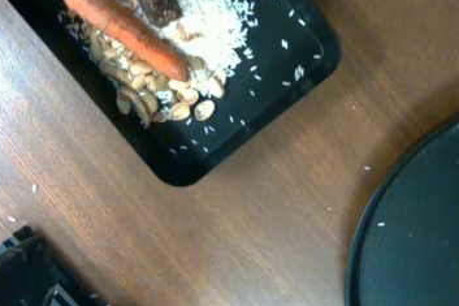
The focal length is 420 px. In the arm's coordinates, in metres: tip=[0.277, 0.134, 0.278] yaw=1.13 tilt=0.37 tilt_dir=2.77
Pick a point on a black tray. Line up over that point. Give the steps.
Black tray: pixel (181, 150)
Going straight down, the gripper lands at: (270, 121)
Gap right in the image ≈ -0.081 m
Gap up in the image ≈ -0.029 m
Image right, in the arm's axes = (cos(yaw), sin(yaw)) = (cos(1.13), sin(1.13)) = (0.427, 0.904)
Image up, in the arm's axes = (-sin(yaw), cos(yaw)) = (-0.904, 0.427)
Move = gap right * image right + gap up * image up = -0.081 * (0.427, 0.904) + (-0.029) * (-0.904, 0.427) = (-0.008, -0.086) m
Goal = tip + move = (0.277, 0.134) + (-0.008, -0.086) = (0.269, 0.048) m
Distance to move = sqrt((-0.008)^2 + (-0.086)^2) = 0.086 m
Lined up before the move (within 0.02 m)? 0.086 >= 0.02, so no
